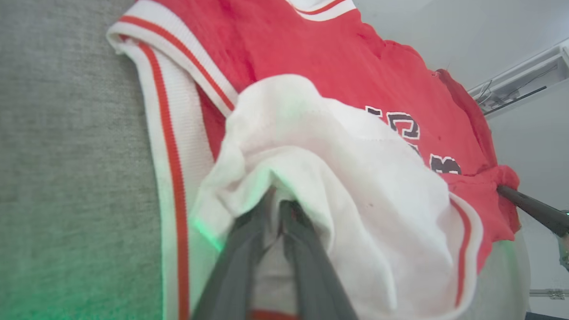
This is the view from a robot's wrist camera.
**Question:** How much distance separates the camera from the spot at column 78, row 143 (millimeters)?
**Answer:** About 74 millimeters.

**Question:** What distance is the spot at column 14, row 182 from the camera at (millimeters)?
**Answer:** Its depth is about 62 millimeters.

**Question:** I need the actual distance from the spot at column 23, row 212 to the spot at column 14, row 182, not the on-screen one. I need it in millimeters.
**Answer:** Roughly 10 millimeters.

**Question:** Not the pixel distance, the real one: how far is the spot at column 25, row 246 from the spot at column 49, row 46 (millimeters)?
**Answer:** About 70 millimeters apart.

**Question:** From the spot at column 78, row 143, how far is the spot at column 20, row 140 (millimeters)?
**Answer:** ~15 millimeters

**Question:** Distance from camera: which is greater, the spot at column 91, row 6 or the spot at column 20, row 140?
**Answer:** Probably the spot at column 91, row 6.

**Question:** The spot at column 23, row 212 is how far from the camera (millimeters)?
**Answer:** It's about 61 millimeters away.

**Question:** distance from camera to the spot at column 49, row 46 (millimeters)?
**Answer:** Around 77 millimeters.

